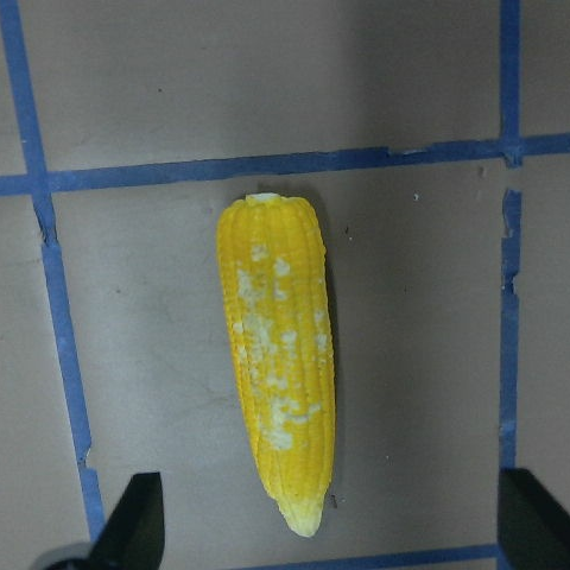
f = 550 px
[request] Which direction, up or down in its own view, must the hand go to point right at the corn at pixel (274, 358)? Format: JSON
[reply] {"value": "up"}
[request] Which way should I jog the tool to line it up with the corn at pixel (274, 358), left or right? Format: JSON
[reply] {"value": "left"}
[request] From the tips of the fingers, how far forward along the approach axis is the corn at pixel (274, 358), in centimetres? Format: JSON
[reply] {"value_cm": 9}
